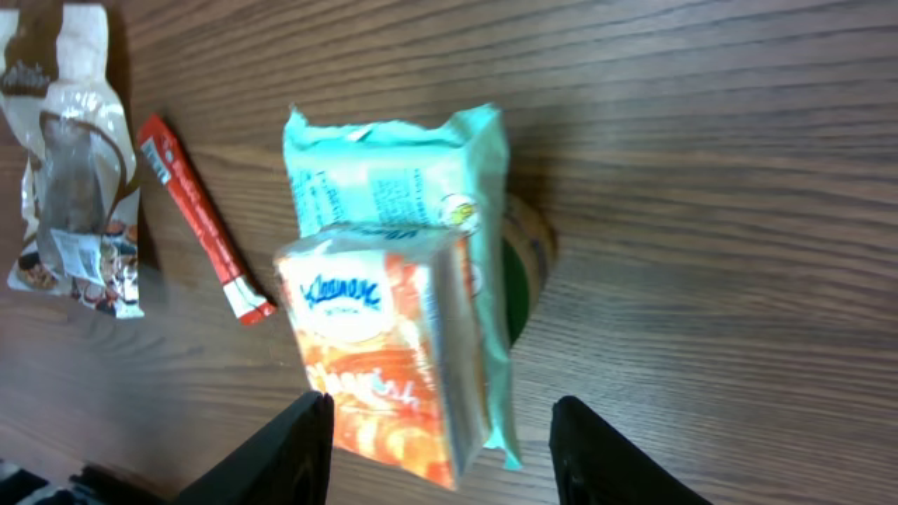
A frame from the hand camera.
(1) Determine the left-right offset of the orange packet at (375, 289) from the fingertips. Use a full sentence.
Solution: With respect to the gripper tips, the lateral displacement of the orange packet at (375, 289) is 1.7 centimetres left.
(2) In the robot's wrist image, does the tool tip move up or down to aim at the orange packet at (375, 289)? Use a full sentence.
Solution: In the gripper's camera frame, the direction toward the orange packet at (375, 289) is up.
